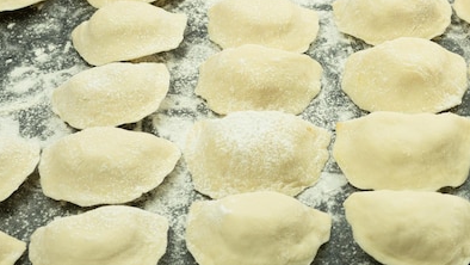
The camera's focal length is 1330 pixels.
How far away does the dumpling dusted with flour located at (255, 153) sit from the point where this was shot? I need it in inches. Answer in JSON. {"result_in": 27.8}
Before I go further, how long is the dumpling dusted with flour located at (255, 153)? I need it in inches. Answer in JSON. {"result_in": 3.0}
